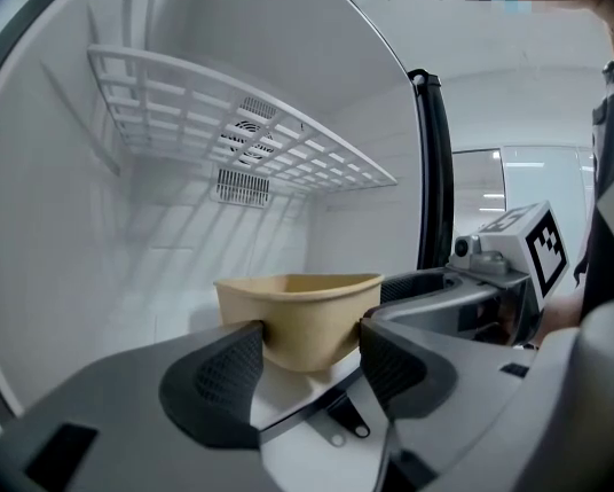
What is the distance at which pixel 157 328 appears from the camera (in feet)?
0.623

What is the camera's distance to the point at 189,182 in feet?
0.686

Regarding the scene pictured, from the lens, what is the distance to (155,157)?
0.171 metres

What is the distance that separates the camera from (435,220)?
22.8 cm

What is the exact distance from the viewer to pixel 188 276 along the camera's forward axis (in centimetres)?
22.1

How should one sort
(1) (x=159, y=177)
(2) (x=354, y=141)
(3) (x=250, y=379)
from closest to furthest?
(3) (x=250, y=379) < (1) (x=159, y=177) < (2) (x=354, y=141)

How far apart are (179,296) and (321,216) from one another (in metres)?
0.299

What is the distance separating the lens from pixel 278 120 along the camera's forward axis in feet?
0.401

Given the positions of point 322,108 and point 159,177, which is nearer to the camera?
point 159,177

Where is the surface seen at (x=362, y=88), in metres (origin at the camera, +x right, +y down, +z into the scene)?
(0.106, -0.297, 0.247)

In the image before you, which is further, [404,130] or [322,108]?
[322,108]

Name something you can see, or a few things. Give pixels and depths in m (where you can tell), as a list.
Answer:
- container (302, 314): 0.081 m
- wire shelf (246, 131)
- black door seal (430, 174): 0.227 m

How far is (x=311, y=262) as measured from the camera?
0.373 m

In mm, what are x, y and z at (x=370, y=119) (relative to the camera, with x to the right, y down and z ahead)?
(123, -242, 274)

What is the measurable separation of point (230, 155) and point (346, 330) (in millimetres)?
227

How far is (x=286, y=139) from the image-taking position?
0.303m

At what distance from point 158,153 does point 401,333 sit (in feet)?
1.009

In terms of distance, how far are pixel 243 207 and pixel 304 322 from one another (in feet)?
0.777
